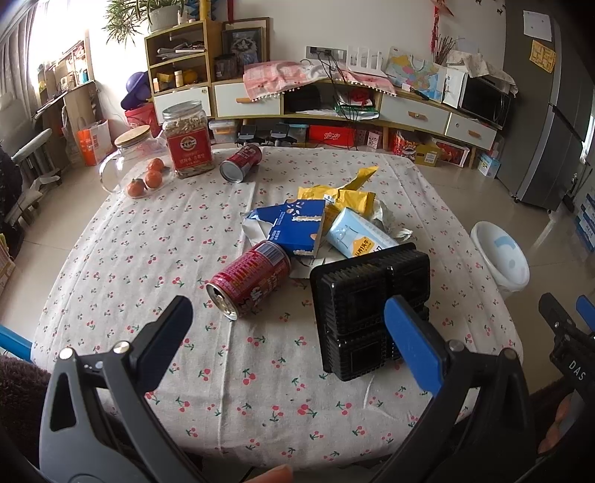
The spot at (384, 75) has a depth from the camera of 1017 mm.
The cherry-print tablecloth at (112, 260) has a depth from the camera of 287 mm.
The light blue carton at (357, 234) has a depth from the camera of 257 mm.
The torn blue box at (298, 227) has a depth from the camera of 277 mm.
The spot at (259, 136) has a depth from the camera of 1208 mm.
